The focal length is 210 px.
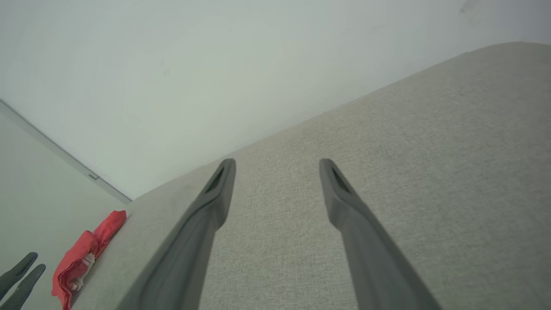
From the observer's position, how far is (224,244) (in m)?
0.291

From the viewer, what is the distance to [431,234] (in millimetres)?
179

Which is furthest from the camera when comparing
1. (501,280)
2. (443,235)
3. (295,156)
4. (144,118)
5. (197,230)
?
(144,118)

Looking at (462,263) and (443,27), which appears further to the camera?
(443,27)

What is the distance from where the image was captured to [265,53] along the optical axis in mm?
562

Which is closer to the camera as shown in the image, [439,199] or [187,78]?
[439,199]

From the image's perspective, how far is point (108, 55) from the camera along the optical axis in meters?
0.606

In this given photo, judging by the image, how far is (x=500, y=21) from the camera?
0.461m

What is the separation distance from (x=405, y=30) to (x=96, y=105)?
0.971 metres

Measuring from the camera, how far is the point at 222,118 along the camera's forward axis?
0.691m

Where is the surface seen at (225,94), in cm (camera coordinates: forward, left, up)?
(64.0, 14.9, 17.6)

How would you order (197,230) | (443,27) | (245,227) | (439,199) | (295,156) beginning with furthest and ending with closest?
(443,27) > (295,156) > (245,227) > (439,199) > (197,230)

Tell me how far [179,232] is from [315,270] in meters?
0.180

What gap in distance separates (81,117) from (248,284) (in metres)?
0.900

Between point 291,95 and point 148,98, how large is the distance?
0.463 meters

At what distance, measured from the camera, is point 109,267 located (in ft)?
1.355

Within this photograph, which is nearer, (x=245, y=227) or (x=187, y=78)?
(x=245, y=227)

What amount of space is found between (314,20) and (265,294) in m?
0.563

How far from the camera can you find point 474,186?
18.9 centimetres

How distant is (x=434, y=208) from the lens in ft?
0.633

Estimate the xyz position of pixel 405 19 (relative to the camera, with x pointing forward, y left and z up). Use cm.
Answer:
(48.5, -31.2, 31.4)

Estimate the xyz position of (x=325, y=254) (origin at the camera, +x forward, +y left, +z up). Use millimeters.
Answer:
(213, -52, -105)

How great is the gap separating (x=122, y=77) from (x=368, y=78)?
737mm
